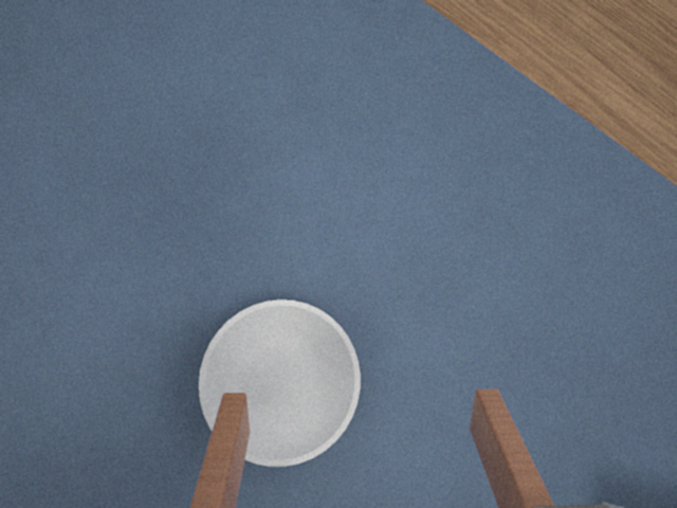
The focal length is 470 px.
- camera-nearest of the surface at [607, 276] and the surface at [20, 504]: the surface at [20, 504]
- range to the bowl located at [284, 379]: 26.5 centimetres
- Euclidean distance the surface at [20, 504] to the bowl located at [284, 379]: 13.9 centimetres
- nearer of the surface at [95, 185] and the surface at [615, 7]: the surface at [95, 185]
- the surface at [412, 367] observed depth: 28.6 centimetres
- camera depth of the surface at [402, 401]: 28.0 centimetres
- the surface at [167, 204] z distance from camera: 27.9 centimetres
